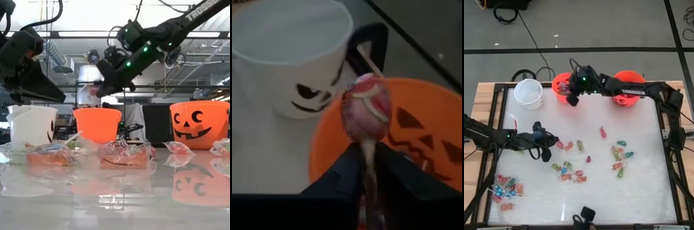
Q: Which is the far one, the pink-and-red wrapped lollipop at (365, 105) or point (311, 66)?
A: point (311, 66)
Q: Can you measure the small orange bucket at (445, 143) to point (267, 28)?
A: ~0.259 m
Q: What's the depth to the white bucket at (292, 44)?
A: ~0.306 m
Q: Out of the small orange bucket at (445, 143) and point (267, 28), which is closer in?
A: the small orange bucket at (445, 143)
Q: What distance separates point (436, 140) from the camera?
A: ~0.217 m
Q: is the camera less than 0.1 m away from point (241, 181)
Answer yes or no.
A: no
